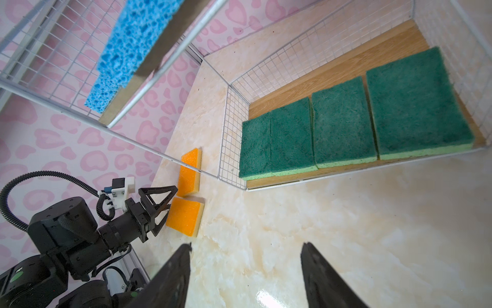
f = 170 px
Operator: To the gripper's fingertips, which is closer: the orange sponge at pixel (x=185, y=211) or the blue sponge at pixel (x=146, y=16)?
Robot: blue sponge
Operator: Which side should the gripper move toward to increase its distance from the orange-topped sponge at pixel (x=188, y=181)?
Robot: right
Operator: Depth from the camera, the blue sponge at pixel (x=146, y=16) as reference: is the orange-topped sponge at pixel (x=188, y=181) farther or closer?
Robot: farther
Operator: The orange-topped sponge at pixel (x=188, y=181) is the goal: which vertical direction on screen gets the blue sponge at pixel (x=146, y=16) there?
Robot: down
